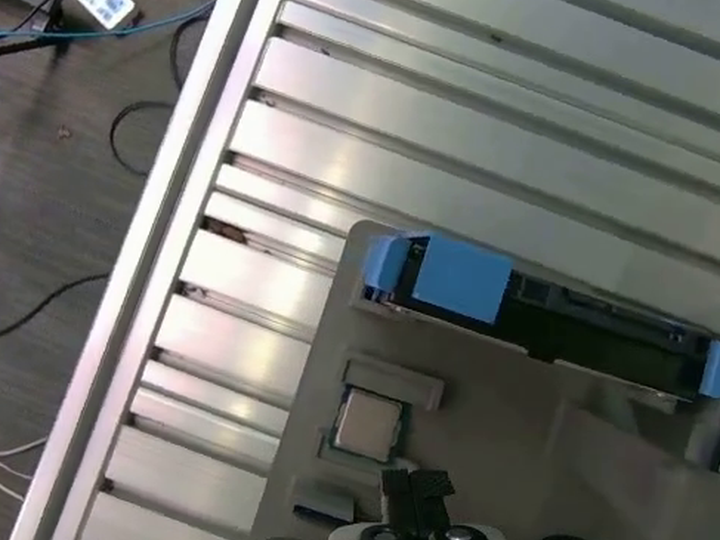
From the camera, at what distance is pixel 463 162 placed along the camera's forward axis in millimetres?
338

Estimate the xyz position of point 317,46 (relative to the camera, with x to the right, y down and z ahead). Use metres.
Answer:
(-0.025, -0.132, 0.347)

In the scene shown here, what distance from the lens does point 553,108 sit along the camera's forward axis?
33.8cm

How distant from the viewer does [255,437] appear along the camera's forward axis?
13.12 inches

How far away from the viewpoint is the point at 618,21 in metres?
0.344

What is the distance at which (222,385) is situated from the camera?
1.107 ft

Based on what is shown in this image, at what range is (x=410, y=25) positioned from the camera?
1.120 ft

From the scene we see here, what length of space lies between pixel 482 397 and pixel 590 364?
0.150 meters

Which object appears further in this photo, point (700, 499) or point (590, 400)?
point (590, 400)

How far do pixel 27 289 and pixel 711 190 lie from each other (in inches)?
48.42

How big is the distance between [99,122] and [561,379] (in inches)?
45.16

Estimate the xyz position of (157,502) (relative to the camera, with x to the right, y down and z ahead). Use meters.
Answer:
(-0.115, 0.132, 0.335)

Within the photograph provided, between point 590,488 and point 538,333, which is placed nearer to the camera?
point 538,333

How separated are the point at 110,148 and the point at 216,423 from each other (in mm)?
1022

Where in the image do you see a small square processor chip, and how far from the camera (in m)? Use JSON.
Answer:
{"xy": [365, 425], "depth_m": 0.315}

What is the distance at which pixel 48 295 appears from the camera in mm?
1193

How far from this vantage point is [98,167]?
1.200 m

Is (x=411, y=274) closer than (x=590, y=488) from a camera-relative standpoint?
Yes
